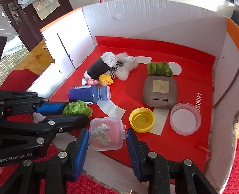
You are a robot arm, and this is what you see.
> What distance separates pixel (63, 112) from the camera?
around 5.4 inches
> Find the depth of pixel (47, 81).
around 7.5 inches
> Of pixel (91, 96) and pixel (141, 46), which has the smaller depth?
pixel (91, 96)
